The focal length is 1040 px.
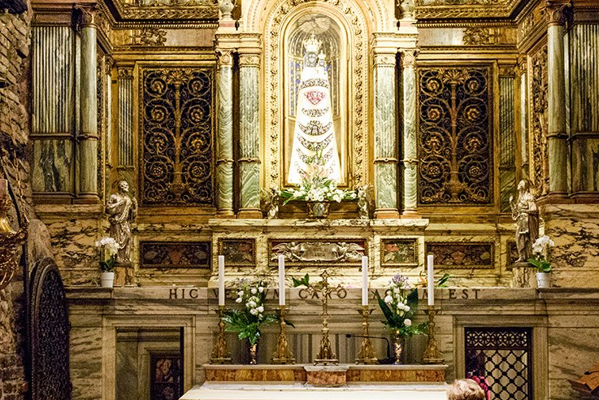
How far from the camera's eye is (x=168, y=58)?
569 inches

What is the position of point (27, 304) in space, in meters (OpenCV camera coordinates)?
(-2.62, 0.99, 10.12)

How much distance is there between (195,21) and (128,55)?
105cm

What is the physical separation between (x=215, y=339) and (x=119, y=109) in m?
4.77

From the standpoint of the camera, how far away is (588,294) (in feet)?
36.5

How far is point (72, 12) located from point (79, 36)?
31 centimetres

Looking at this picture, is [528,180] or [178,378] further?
[528,180]

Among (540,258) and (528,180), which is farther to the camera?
(528,180)

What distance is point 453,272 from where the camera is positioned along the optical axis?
1412 cm

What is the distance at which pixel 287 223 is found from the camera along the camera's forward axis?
44.6ft

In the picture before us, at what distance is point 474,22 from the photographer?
1445 centimetres

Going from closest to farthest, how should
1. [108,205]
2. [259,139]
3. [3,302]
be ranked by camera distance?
[3,302] → [108,205] → [259,139]

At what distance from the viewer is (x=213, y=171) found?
1447 centimetres

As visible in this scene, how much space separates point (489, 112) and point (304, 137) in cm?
262

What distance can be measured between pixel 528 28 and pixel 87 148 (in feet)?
19.1

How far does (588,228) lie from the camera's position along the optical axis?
447 inches

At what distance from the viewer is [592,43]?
11.5 meters

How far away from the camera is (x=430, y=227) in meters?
14.1

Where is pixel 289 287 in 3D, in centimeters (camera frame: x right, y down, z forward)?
(-11, 94, 1141)

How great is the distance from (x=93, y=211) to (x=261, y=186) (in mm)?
3198

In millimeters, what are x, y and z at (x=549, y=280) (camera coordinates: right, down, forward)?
(2683, 859, 11227)

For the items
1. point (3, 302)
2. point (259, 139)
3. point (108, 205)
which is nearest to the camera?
point (3, 302)

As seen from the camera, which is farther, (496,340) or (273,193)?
(273,193)
